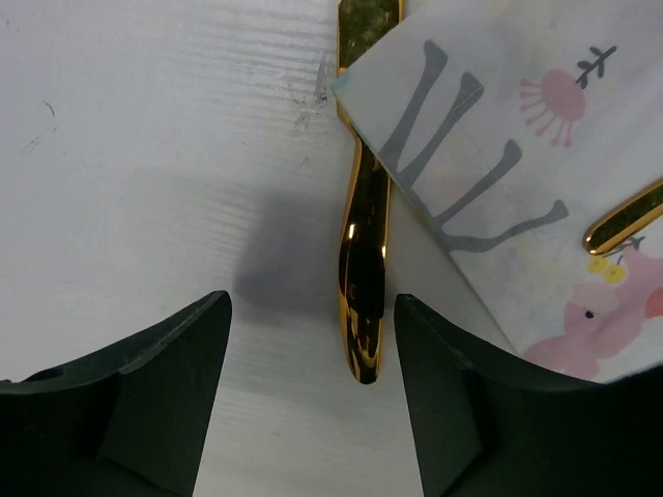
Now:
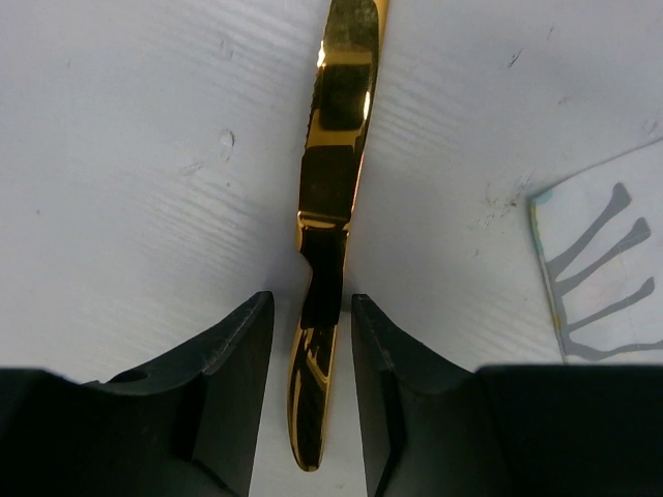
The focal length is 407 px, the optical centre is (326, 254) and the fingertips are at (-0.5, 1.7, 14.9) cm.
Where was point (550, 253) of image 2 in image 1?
[377, 140]
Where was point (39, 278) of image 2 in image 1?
out of view
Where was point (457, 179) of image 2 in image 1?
[257, 89]
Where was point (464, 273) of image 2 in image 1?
[303, 186]
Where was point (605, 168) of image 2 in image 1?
[405, 28]
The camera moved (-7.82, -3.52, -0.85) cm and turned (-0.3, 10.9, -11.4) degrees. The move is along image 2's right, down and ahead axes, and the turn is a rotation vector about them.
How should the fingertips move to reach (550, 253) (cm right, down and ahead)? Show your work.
Same point in image 1: (377, 140)
Lens distortion: small
Corrected for the turn = (377, 140) rotated by (0.3, -10.9, 11.4) degrees = (321, 144)
Shift in x = 321 − 550 = -229 px
Pixels from centre = 321 − 326 = -5 px
Depth = (focal length × move right − pixels from centre × move ahead) / shift = (407 × (-7.82) − (-5) × (-0.85)) / (-229) = (-3182.74 − 4.25) / (-229) = -3186.99 / (-229) = 13.9 cm
Right of the camera = (x − centre x) × depth / focal length = (550 − 326) × 13.9 / 407 = 7.7 cm
Down from the camera = (y − centre y) × depth / focal length = (253 − 254) × 13.9 / 407 = 0.0 cm
From the fingertips = (right, down, depth) − fingertips = (7.7, 0.0, 13.9) − (-0.5, 1.7, 14.9) = (8.2, -1.7, -1.0) cm
Between the fingers? no
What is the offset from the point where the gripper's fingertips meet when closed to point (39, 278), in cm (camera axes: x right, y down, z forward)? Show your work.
Same point in image 1: out of view, so can't triangulate
Depth ≈ 14.4 cm
Right of the camera ≈ -10.3 cm
Down from the camera ≈ 0.8 cm
From the fingertips = (right, down, depth) − fingertips = (-10.3, 0.8, 14.4) − (-0.5, 1.7, 14.9) = (-9.8, -0.9, -0.5) cm
Between the fingers? no
